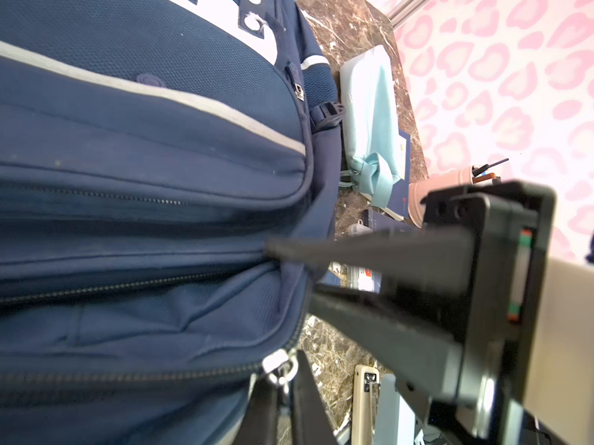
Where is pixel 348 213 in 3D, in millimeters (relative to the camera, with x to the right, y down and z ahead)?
(79, -14, 398)

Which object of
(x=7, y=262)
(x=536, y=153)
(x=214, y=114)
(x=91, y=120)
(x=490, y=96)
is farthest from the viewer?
(x=490, y=96)

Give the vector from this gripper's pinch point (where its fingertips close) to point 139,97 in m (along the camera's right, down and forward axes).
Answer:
(-0.063, -0.103, 0.012)

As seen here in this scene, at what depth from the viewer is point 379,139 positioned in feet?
1.24

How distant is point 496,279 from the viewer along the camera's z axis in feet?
0.29

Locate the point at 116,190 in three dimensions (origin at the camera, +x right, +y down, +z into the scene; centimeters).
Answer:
(-6.6, -1.1, 8.6)

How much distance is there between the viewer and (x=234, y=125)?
132 millimetres

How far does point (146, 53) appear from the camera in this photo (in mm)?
128

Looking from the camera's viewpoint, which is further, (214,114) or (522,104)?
(522,104)

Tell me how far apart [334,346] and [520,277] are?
0.27 meters

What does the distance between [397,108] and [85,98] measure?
0.63 metres

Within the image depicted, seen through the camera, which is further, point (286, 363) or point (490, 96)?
point (490, 96)

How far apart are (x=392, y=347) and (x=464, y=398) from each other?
0.03 m

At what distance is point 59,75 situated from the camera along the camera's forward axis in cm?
9.5

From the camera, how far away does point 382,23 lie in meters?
0.64

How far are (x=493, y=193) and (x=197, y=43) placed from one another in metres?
0.17

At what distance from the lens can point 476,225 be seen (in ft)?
0.30

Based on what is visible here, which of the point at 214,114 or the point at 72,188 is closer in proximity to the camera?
the point at 72,188

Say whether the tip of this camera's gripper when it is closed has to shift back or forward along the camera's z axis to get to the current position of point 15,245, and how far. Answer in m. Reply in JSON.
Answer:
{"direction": "back", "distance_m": 0.021}

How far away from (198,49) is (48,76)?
0.271ft

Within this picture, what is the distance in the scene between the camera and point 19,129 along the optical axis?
0.257 ft

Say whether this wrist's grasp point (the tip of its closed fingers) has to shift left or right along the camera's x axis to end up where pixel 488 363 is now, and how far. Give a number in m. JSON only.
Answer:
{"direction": "right", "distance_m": 0.071}

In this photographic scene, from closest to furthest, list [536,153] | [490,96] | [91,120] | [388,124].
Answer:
[91,120] < [388,124] < [536,153] < [490,96]

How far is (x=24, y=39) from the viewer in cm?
9.4

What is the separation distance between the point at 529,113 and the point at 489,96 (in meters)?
0.09

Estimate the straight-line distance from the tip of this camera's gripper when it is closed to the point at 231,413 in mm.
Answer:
33

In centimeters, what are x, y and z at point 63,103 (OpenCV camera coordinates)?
(-9.1, -4.3, 9.1)
